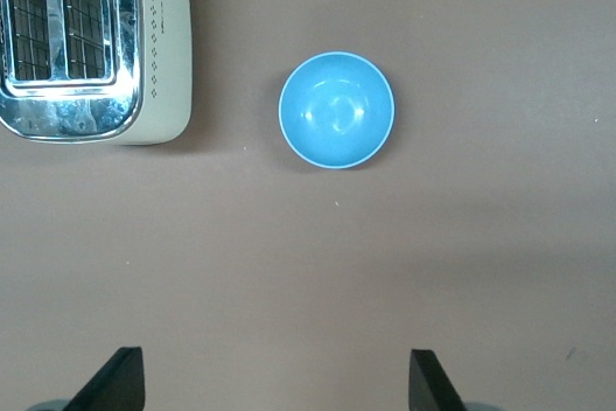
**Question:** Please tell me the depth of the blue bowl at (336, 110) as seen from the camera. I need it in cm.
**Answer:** 56.3 cm

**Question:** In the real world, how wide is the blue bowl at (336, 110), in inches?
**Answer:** 5.4 in

